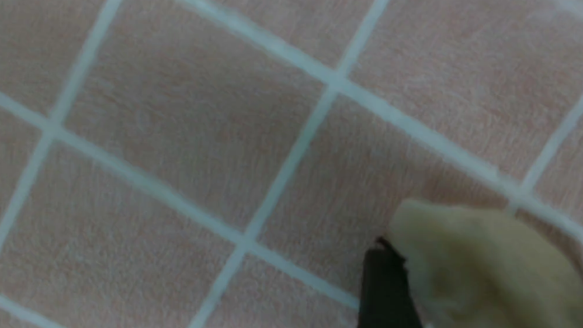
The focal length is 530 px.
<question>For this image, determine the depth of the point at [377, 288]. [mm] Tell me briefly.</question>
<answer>In this image, the depth of the point at [377, 288] is roughly 97 mm.</answer>
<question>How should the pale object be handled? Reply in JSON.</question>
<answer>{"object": "pale yellowish lumpy object", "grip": "gentle", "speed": "slow", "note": "It is blurry and may be soft, so get a clearer view before squeezing."}</answer>
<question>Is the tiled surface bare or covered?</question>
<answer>Mostly bare</answer>
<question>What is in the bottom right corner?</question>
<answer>It is a blurry, pale yellowish object with a lumpy, rounded shape, too unclear to name for sure.</answer>
